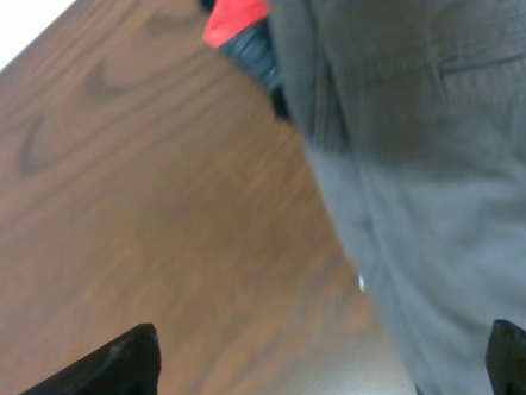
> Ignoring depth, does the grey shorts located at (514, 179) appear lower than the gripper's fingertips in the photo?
no
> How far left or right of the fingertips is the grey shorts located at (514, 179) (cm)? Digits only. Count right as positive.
+11.8
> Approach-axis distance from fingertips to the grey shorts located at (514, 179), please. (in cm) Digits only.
15.1
